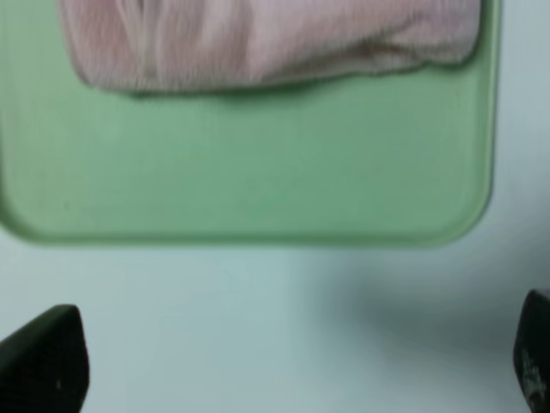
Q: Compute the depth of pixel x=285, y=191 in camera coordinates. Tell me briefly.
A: Approximately 0.28 metres.
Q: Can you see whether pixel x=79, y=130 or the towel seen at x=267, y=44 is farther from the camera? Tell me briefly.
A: Looks like pixel x=79, y=130.
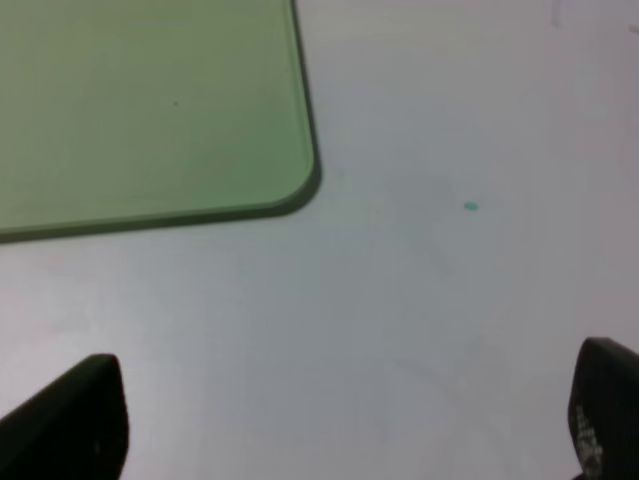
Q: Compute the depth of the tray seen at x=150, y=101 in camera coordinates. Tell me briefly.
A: Approximately 0.41 metres.
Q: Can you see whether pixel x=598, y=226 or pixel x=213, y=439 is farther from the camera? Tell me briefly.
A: Looks like pixel x=598, y=226.
